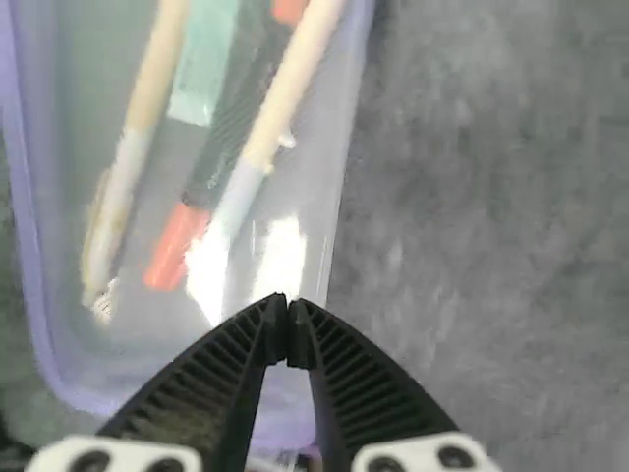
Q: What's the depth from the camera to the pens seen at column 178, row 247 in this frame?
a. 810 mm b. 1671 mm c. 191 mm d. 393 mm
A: c
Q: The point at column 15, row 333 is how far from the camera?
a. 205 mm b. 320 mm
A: a
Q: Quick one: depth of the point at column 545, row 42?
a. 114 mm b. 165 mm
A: b
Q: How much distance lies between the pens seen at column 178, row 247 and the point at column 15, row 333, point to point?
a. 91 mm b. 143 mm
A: a
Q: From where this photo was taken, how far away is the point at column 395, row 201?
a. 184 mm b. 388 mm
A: a
